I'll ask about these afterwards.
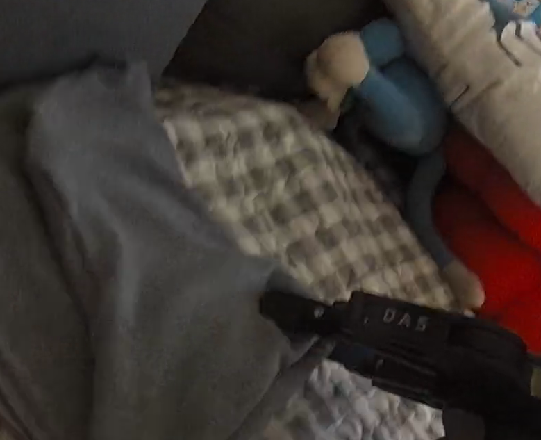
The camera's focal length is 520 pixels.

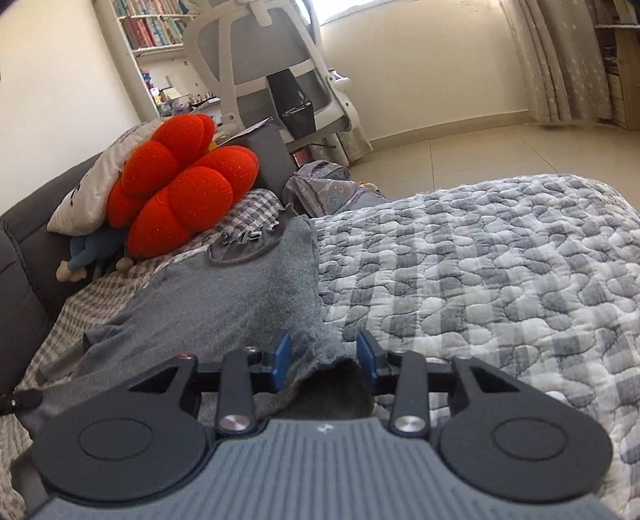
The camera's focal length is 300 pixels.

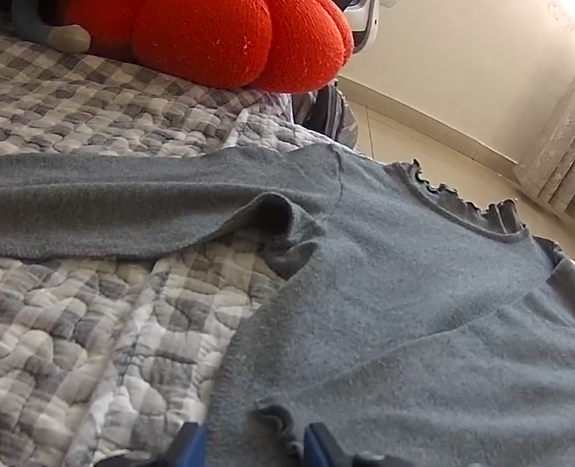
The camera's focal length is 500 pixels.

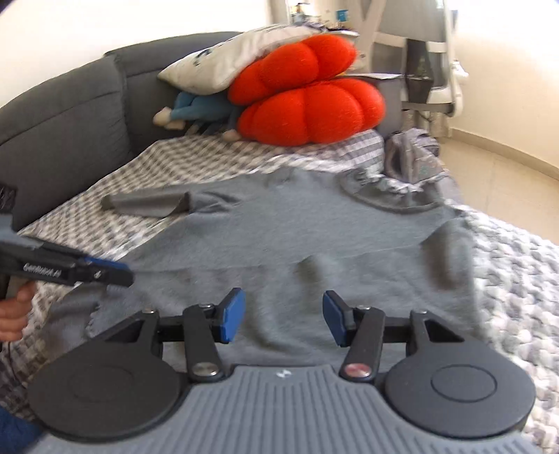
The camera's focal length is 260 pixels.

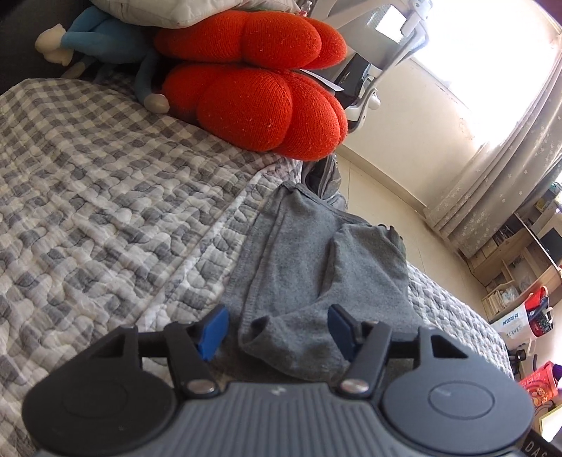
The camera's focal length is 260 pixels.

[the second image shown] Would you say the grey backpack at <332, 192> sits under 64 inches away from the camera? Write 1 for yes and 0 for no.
1
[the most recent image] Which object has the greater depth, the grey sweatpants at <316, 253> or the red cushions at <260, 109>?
The more distant is the red cushions.
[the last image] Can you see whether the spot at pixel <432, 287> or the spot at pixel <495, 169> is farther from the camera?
The spot at pixel <495, 169> is farther.
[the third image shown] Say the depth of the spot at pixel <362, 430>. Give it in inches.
Estimated at 7.0 inches.
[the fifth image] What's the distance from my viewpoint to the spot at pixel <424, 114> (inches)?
65.8 inches or so.
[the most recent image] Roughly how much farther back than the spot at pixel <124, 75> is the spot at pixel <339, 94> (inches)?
Something like 16.2 inches.
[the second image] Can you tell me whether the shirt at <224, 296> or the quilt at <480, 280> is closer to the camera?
The quilt, I think.
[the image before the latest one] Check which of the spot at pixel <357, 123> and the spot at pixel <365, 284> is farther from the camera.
The spot at pixel <357, 123>, I'd say.
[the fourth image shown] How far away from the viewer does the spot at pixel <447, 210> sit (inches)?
Somewhere near 10.3 inches.
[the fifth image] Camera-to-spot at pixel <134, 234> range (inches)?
7.4 inches or so.
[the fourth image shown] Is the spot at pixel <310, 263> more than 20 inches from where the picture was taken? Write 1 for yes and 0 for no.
0
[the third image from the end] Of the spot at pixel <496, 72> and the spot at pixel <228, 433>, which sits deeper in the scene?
The more distant is the spot at pixel <496, 72>.
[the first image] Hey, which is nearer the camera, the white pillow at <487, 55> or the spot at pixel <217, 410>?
The spot at pixel <217, 410> is closest.
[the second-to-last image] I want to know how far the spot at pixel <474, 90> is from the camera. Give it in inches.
I'd estimate 52.0 inches.
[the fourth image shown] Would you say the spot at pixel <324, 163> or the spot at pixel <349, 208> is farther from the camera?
It would be the spot at pixel <324, 163>.
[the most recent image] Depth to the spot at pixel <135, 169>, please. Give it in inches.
That's 9.6 inches.
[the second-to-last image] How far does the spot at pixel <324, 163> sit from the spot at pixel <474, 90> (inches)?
roughly 74.6 inches
